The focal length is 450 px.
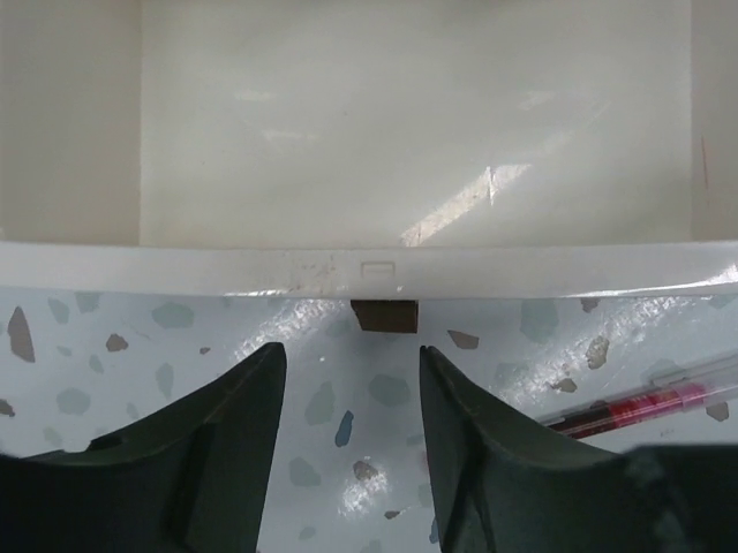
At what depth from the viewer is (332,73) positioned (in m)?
0.195

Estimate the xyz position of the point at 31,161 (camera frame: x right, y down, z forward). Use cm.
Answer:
(-11.2, -3.8, 14.4)

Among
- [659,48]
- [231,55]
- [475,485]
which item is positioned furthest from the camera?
[231,55]

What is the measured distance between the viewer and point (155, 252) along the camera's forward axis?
12.6 centimetres

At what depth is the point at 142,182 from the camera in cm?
20.8

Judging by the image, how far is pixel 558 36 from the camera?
0.183 meters

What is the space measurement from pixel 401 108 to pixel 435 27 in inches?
1.40

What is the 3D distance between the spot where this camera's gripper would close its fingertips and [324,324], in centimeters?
5.2

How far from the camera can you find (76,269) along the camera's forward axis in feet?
0.425

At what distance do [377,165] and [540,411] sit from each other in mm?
125

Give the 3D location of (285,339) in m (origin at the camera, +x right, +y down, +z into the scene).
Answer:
(-0.040, 0.026, 0.200)

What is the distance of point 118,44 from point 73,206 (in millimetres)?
76

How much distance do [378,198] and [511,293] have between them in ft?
0.312

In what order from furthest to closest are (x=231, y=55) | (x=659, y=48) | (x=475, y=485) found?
(x=231, y=55) > (x=659, y=48) > (x=475, y=485)

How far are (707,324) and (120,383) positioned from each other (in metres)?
0.257

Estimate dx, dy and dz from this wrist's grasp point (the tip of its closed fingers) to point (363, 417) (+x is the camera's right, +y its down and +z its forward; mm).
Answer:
(3, 36, 47)

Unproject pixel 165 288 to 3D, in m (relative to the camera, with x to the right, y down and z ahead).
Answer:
(-0.060, 0.002, 0.126)

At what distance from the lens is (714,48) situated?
17.7 centimetres

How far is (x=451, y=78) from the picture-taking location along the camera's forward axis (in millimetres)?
191

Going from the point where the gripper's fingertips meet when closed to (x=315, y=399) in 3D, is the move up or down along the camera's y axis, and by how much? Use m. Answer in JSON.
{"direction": "down", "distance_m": 0.028}

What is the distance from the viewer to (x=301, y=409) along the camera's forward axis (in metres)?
0.199

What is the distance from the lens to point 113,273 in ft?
0.421

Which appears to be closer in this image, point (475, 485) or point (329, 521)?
point (475, 485)

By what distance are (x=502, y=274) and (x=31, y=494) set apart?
0.100m

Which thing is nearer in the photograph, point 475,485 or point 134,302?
point 475,485

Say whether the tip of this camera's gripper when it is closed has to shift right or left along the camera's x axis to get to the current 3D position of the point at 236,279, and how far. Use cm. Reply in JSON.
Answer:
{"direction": "left", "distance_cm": 3.0}

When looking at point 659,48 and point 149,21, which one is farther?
point 149,21
